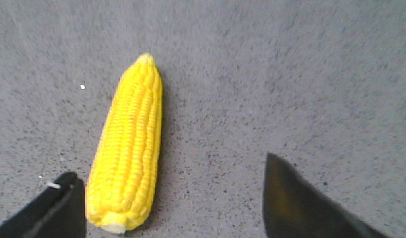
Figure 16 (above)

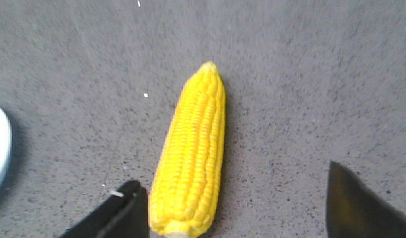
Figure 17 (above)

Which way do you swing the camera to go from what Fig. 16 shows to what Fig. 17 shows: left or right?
left
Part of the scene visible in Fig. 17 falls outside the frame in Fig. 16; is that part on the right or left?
left
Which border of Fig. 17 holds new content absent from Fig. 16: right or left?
left
